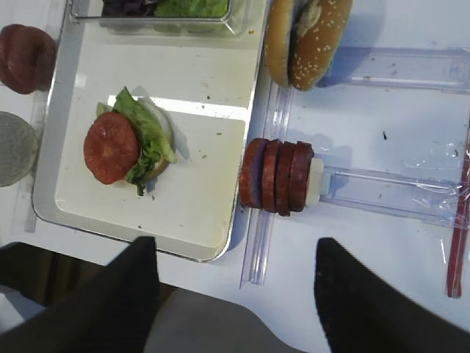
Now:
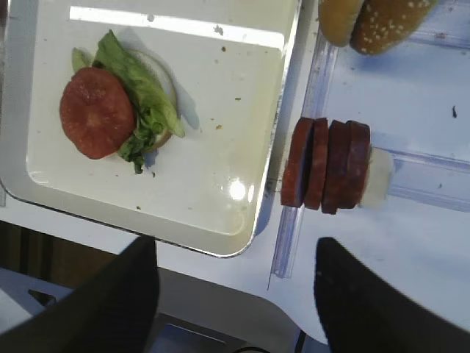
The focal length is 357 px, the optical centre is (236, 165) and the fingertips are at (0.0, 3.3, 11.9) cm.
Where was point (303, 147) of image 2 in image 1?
[255, 156]
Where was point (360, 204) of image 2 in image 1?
[306, 204]
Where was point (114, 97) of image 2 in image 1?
[124, 133]
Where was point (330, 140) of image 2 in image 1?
[279, 153]
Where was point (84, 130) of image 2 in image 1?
[100, 160]
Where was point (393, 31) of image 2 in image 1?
[312, 69]
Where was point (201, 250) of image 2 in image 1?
[186, 255]
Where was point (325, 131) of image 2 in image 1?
[275, 146]
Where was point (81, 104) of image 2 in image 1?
[99, 140]
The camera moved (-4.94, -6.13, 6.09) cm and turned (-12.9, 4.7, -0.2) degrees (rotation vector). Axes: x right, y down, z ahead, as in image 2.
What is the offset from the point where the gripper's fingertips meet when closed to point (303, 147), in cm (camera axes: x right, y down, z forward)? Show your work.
Match in image 1: (255, 156)
Lens distortion: small
With the camera's turn undone = (255, 156) rotated by (12.9, -4.7, 0.2) degrees = (226, 74)
Disparity in x = 226 - 303 = -77 px
Pixels from centre = 226 - 236 = -10 px
Depth = (focal length * move right - pixels from centre * move ahead) / disparity = (357 * (-4.94) - (-10) * 6.09) / (-77) = (-1763.58 - (-60.9)) / (-77) = -1702.68 / (-77) = 22.1 cm
Right of the camera = (x - centre x) * depth / focal length = (303 - 236) * 22.1 / 357 = 4.1 cm
Down from the camera = (y - centre y) * depth / focal length = (147 - 165) * 22.1 / 357 = -1.1 cm
From the fingertips = (right, down, depth) - fingertips = (4.1, -1.1, 22.1) - (0.0, 3.3, 11.9) = (4.1, -4.4, 10.2) cm
If I closed now, would that point be between the fingertips? no
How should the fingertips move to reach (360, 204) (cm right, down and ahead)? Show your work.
Match in image 1: (306, 204)
Lens distortion: small
With the camera's turn undone = (306, 204) rotated by (12.9, -4.7, 0.2) degrees = (276, 123)
Disparity in x = 276 - 360 = -84 px
Pixels from centre = 276 - 236 = 40 px
Depth = (focal length * move right - pixels from centre * move ahead) / disparity = (357 * (-4.94) - 40 * 6.09) / (-84) = (-1763.58 - 243.6) / (-84) = -2007.18 / (-84) = 23.9 cm
Right of the camera = (x - centre x) * depth / focal length = (360 - 236) * 23.9 / 357 = 8.3 cm
Down from the camera = (y - centre y) * depth / focal length = (204 - 165) * 23.9 / 357 = 2.6 cm
From the fingertips = (right, down, depth) - fingertips = (8.3, 2.6, 23.9) - (0.0, 3.3, 11.9) = (8.3, -0.7, 12.0) cm
If I closed now, would that point be between the fingertips? no
